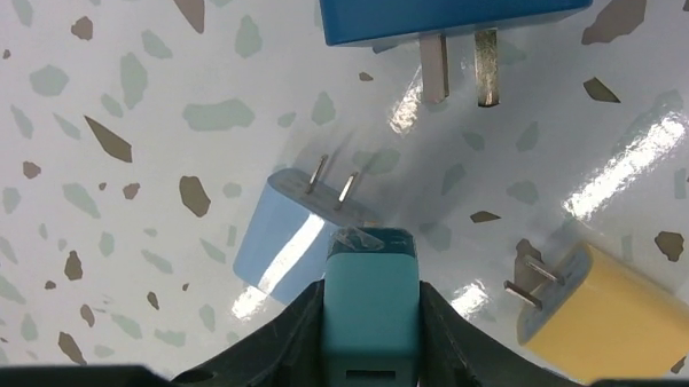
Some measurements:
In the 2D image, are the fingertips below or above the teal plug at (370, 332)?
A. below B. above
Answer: B
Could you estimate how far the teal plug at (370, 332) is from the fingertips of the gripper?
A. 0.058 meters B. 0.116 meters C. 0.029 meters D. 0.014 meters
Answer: C
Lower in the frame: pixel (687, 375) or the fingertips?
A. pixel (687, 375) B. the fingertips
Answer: A
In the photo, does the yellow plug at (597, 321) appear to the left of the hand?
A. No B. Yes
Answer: A
